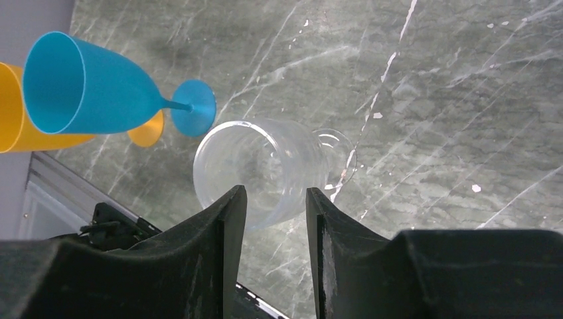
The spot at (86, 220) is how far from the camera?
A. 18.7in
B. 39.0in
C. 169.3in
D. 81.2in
A
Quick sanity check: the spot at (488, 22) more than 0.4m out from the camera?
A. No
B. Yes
A
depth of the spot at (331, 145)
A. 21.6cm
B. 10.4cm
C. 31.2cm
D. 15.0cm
C
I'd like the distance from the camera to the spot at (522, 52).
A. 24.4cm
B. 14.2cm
A
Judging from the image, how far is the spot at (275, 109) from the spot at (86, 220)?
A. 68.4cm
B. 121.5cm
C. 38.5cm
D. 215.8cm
C
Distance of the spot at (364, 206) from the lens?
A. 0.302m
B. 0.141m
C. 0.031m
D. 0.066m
A
